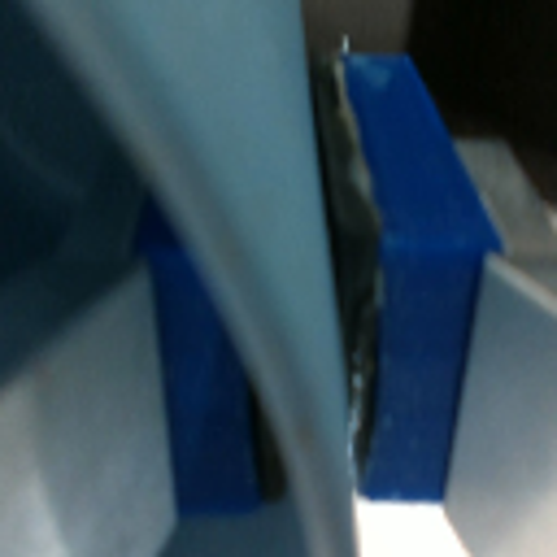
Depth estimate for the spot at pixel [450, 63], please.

It's about 597 mm away.

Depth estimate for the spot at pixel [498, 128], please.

It's about 615 mm away.

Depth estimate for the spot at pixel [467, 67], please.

It's about 599 mm away.

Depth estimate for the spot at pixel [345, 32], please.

It's about 587 mm away.

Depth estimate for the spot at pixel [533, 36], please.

It's about 598 mm away.

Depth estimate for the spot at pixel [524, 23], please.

It's about 595 mm away.

